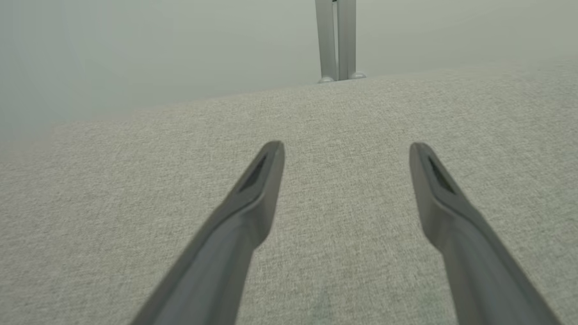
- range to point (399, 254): 15.8cm.
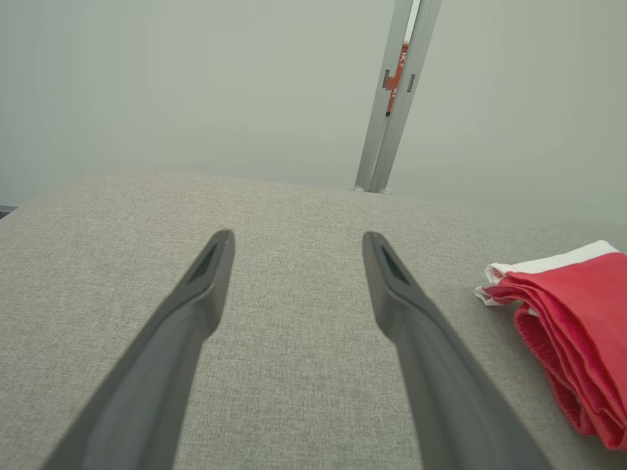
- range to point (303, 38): 59.4cm.
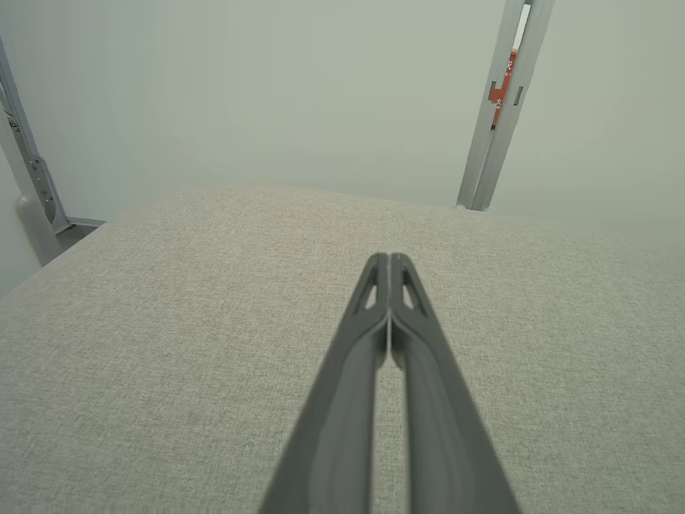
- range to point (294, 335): 25.8cm.
